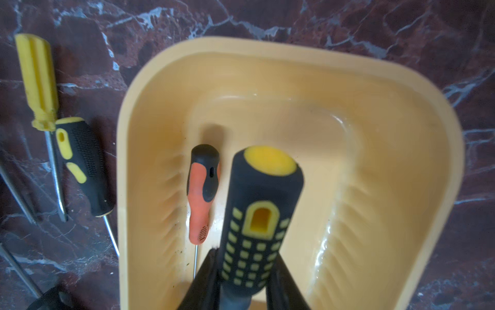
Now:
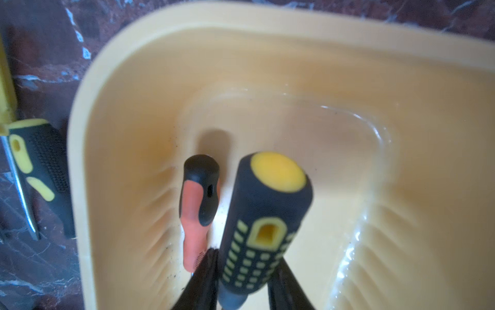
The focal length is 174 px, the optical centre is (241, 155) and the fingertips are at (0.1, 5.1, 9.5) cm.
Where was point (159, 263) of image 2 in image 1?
[168, 238]
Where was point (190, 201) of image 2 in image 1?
[196, 179]
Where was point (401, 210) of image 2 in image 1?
[369, 189]
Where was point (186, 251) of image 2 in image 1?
[191, 225]
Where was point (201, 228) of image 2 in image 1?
[205, 203]
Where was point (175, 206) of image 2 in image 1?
[183, 188]
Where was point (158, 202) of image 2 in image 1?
[169, 183]
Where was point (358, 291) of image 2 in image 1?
[336, 260]
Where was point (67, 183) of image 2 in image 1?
[96, 169]
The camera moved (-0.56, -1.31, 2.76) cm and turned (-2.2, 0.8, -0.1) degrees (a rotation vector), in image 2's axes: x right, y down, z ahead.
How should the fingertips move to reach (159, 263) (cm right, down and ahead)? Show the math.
Same point in image 1: (168, 238)
Lens distortion: small
Corrected for the turn = (168, 238) rotated by (2.2, -0.8, 0.1) degrees = (166, 230)
Disparity in y = 230 − 263 = -33 px
Pixels from centre = 230 − 155 = 75 px
Depth = (focal length × move down − pixels from centre × move ahead) / disparity = (174 × (-1.31) − 75 × 2.76) / (-33) = (-227.94 − 207) / (-33) = -434.94 / (-33) = 13.2 cm
Right of the camera ≈ -6.2 cm
Down from the camera ≈ 7.6 cm
Offset = (right, down, depth) − fingertips = (-6.2, 7.6, 13.2) − (0.1, 5.1, 9.5) = (-6.3, 2.5, 3.7) cm
Between the fingers? no
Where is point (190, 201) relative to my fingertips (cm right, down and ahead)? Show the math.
Same point in image 1: (196, 179)
Lens distortion: small
Corrected for the turn = (196, 179) rotated by (2.2, -0.8, 0.1) degrees = (194, 172)
Disparity in y = 172 − 201 = -29 px
Pixels from centre = 172 − 155 = 17 px
Depth = (focal length × move down − pixels from centre × move ahead) / disparity = (174 × (-1.31) − 17 × 2.76) / (-29) = (-227.94 − 46.92) / (-29) = -274.86 / (-29) = 9.5 cm
Right of the camera ≈ -2.8 cm
Down from the camera ≈ 2.3 cm
Offset = (right, down, depth) − fingertips = (-2.8, 2.3, 9.5) − (0.1, 5.1, 9.5) = (-2.9, -2.8, 0.0) cm
Between the fingers? no
